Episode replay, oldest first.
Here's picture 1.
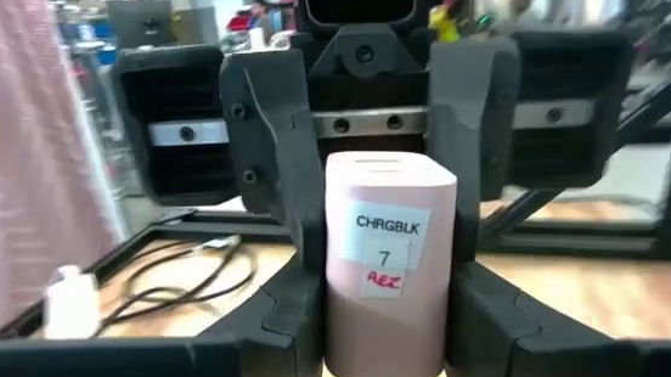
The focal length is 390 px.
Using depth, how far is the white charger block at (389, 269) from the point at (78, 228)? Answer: Around 1.342 m.
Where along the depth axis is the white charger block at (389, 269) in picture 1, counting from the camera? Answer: Around 0.078 m.
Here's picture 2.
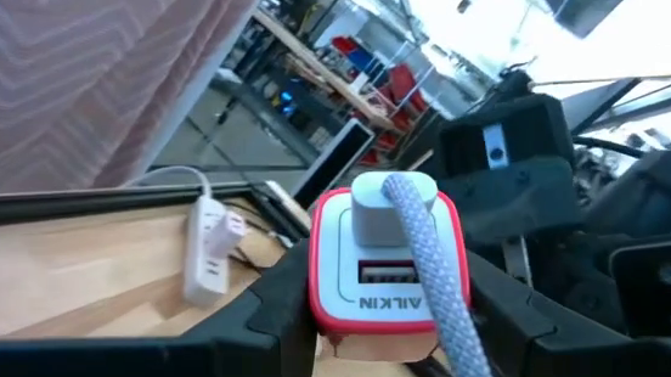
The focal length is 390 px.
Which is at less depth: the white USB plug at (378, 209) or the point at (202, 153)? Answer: The white USB plug at (378, 209).
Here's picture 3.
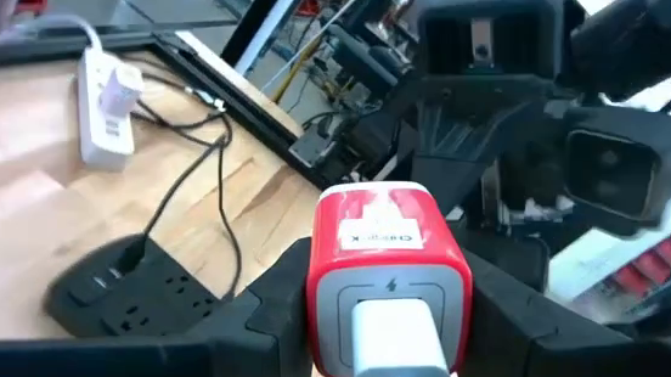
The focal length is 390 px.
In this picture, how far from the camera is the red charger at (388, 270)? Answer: Around 0.075 m.
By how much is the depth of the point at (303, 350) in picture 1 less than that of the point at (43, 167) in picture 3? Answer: 0.304 m.
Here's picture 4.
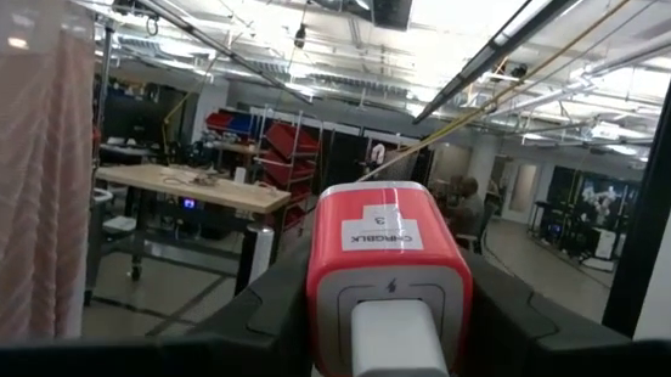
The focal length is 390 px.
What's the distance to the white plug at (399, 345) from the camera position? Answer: Around 0.068 m.
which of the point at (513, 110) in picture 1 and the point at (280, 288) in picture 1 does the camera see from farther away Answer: The point at (513, 110) in picture 1.
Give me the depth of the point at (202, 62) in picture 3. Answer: Around 0.717 m.
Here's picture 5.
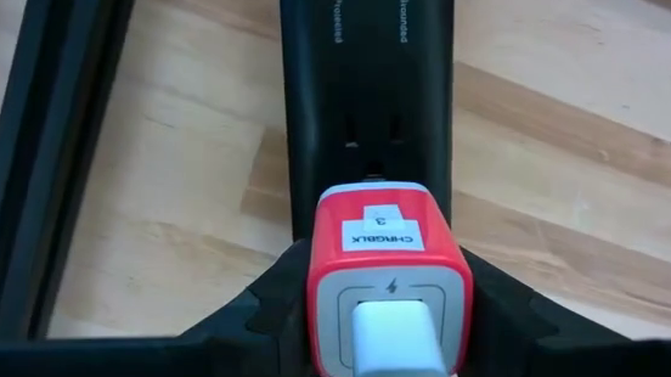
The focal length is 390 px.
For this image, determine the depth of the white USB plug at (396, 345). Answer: Around 0.067 m.
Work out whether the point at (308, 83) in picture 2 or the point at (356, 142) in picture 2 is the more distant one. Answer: The point at (308, 83) in picture 2.
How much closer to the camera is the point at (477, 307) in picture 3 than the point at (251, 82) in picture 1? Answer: 0.056 m.
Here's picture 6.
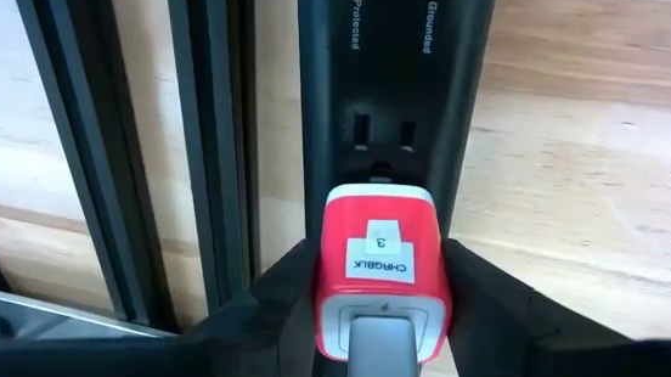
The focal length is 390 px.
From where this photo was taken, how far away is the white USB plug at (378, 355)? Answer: Around 0.079 m.
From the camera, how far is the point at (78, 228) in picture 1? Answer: Around 1.171 m.
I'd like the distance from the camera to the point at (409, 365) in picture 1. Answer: Around 0.082 m.
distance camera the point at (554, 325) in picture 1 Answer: Around 0.061 m.
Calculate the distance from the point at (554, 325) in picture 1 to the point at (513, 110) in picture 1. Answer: Around 0.096 m.
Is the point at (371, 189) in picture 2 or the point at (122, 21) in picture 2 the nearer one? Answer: The point at (371, 189) in picture 2.
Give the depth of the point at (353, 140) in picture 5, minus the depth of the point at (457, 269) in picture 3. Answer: 0.026 m.
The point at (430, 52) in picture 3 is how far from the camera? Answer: Around 0.191 m.
